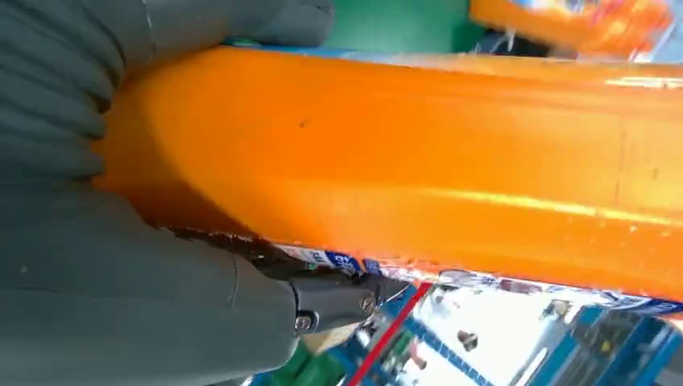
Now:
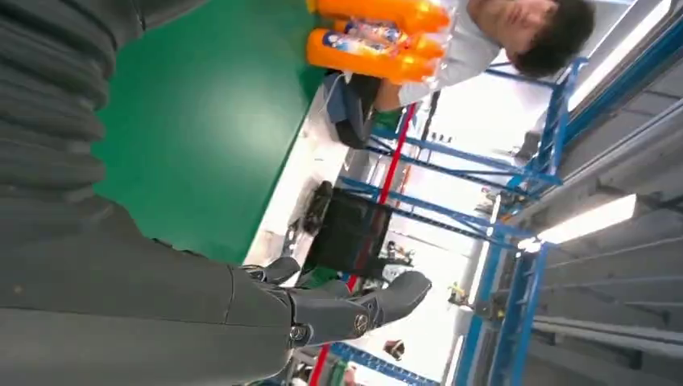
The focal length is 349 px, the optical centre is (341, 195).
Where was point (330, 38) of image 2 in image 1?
out of view
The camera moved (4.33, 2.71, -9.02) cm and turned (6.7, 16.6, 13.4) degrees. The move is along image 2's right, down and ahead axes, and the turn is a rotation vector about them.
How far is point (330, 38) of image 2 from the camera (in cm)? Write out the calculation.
Match in image 1: out of view, so can't triangulate
Depth by eye ≈ 74.1 cm
